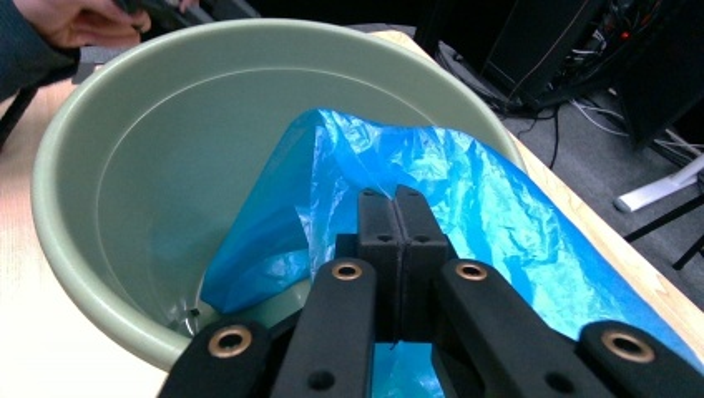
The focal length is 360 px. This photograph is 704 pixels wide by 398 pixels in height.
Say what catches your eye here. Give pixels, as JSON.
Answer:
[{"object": "blue film", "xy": [488, 206]}]

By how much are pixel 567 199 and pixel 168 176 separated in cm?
45.8

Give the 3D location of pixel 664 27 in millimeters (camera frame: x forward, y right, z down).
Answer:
(1499, 1309, -716)

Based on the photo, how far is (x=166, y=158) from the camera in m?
0.220

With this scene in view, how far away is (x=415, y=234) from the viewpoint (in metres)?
0.082

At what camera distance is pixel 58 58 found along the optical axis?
0.996ft

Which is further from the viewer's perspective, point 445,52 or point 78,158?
point 445,52

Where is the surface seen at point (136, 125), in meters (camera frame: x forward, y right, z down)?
(0.194, -0.116, -0.040)

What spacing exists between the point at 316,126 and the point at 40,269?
30.4 cm

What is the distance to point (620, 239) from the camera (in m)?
0.436

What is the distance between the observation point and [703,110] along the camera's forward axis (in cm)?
163.0

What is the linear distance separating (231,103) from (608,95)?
2253 millimetres

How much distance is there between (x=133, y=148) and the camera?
7.61 inches

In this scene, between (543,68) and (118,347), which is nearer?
(118,347)

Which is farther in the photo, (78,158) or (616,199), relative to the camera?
(616,199)

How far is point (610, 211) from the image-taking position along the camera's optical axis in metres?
1.361

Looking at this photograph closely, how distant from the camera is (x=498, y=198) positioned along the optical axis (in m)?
0.128

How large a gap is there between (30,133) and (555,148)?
169.9 cm
